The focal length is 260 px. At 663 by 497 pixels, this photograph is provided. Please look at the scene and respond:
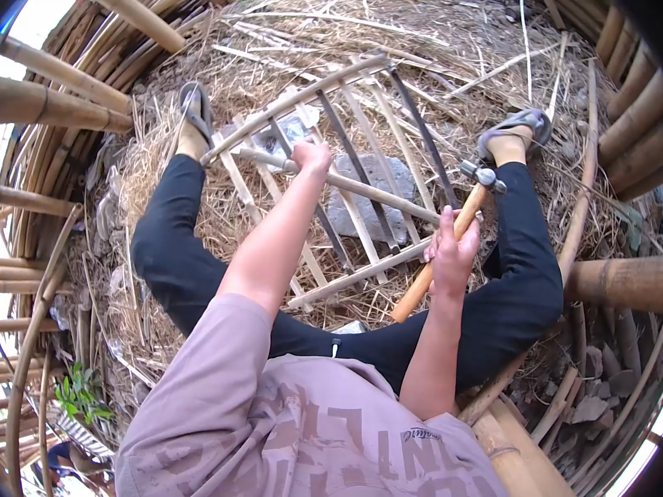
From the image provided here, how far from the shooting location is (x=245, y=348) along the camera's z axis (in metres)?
0.224

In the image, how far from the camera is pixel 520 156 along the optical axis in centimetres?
47.2

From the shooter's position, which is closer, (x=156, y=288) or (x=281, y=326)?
(x=156, y=288)

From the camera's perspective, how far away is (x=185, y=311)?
1.235ft

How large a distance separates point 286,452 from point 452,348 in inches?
10.44

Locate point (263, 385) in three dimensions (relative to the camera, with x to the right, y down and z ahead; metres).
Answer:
(-0.085, 0.175, 0.283)

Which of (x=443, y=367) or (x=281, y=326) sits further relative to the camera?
(x=281, y=326)

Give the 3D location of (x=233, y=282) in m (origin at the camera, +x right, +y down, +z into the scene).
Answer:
(-0.116, 0.041, 0.287)

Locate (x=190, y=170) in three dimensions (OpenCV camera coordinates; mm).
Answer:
(-368, -208, 574)

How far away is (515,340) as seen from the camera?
12.43 inches

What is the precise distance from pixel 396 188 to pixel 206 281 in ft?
1.441

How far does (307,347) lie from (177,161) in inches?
22.61

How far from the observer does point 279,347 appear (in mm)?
411

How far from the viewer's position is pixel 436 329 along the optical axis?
327 mm

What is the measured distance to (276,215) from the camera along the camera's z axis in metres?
0.353

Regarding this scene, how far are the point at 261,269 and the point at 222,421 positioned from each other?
187mm

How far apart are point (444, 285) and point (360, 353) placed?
0.714 feet

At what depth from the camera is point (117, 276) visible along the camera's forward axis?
77.6cm

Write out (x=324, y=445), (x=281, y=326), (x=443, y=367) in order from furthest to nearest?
(x=281, y=326)
(x=443, y=367)
(x=324, y=445)

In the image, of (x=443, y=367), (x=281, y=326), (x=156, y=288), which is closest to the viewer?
(x=443, y=367)

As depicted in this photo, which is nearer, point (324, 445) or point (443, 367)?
point (324, 445)

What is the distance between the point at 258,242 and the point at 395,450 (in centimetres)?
31.2

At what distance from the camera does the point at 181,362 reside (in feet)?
0.613
